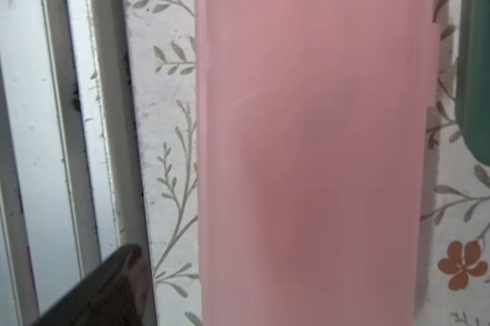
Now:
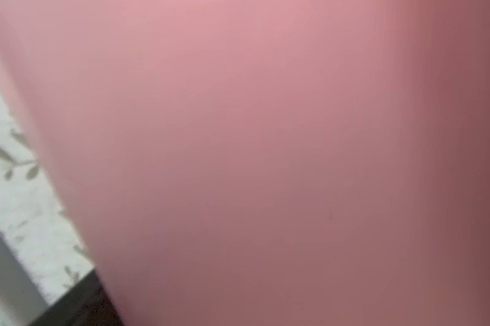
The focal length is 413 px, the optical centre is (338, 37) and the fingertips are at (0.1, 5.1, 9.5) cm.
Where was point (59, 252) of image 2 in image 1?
[165, 130]
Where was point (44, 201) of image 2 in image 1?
[171, 91]
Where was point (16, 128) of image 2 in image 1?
[176, 39]
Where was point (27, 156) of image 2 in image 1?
[174, 59]
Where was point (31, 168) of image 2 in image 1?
[173, 67]
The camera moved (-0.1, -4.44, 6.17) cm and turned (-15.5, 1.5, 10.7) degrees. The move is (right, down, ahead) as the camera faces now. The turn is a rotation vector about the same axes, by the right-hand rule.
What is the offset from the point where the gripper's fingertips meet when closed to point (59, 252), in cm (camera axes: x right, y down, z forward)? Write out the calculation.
Same point in image 1: (165, 130)
Lens distortion: small
Corrected for the turn = (165, 130) rotated by (15.5, -1.5, -10.7) degrees = (168, 48)
Shift in y = 48 − 252 = -204 px
Pixels from centre = 48 − 37 = 11 px
Depth = (focal length × move down − pixels from centre × move ahead) ÷ shift = (413 × (-4.44) − 11 × 6.17) ÷ (-204) = (-1833.72 − 67.87) ÷ (-204) = -1901.59 ÷ (-204) = 9.3 cm
Right of the camera ≈ -6.3 cm
Down from the camera ≈ 4.5 cm
From the fingertips = (right, down, depth) − fingertips = (-6.3, 4.5, 9.3) − (0.1, 5.1, 9.5) = (-6.4, -0.6, -0.2) cm
Between the fingers? no
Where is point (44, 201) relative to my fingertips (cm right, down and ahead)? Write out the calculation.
Same point in image 1: (171, 91)
Lens distortion: small
Corrected for the turn = (171, 91) rotated by (15.5, -1.5, -10.7) degrees = (162, 11)
Shift in y = 11 − 201 = -190 px
Pixels from centre = 11 − 37 = -26 px
Depth = (focal length × move down − pixels from centre × move ahead) ÷ shift = (413 × (-4.44) − (-26) × 6.17) ÷ (-190) = (-1833.72 − (-160.42)) ÷ (-190) = -1673.3 ÷ (-190) = 8.8 cm
Right of the camera ≈ -6.3 cm
Down from the camera ≈ 3.3 cm
From the fingertips = (right, down, depth) − fingertips = (-6.3, 3.3, 8.8) − (0.1, 5.1, 9.5) = (-6.4, -1.8, -0.7) cm
Between the fingers? no
